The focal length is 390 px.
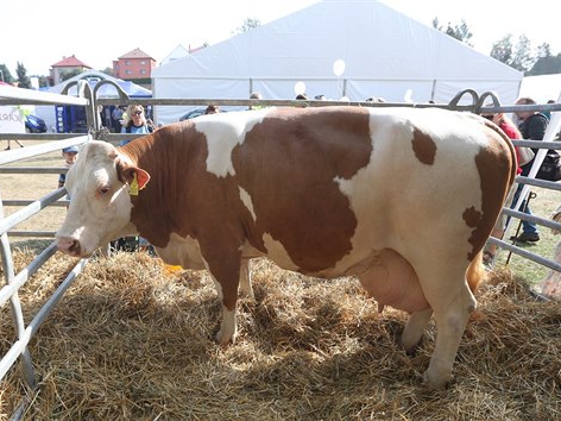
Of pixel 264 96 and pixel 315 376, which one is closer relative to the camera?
pixel 315 376

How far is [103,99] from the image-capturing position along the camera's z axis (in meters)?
3.96

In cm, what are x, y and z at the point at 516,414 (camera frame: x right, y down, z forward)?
(142, 123, 236)

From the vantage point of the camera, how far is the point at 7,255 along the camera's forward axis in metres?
2.15

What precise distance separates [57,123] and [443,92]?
18.3m

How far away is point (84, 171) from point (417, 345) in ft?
9.02

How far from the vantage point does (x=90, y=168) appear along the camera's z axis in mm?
2631

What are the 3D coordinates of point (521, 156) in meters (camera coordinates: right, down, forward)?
(2.88, -0.65, 4.69)

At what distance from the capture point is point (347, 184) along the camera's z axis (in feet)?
8.22

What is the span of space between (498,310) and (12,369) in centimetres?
355

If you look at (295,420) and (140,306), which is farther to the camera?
(140,306)

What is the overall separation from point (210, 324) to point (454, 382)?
188cm

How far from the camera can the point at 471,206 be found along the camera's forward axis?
2.39m

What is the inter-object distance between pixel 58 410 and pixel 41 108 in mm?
27329

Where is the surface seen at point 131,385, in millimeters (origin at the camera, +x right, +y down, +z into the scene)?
(-971, 1141, 2549)

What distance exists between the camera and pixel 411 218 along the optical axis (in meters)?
2.41

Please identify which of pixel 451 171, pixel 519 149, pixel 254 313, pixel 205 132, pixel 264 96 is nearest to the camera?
pixel 451 171

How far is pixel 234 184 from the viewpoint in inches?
108

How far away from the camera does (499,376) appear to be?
2.72m

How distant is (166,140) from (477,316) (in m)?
2.82

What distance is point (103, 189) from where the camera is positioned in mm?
2656

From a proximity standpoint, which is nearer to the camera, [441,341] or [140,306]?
[441,341]

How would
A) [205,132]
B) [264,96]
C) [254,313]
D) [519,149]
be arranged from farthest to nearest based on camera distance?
1. [264,96]
2. [519,149]
3. [254,313]
4. [205,132]
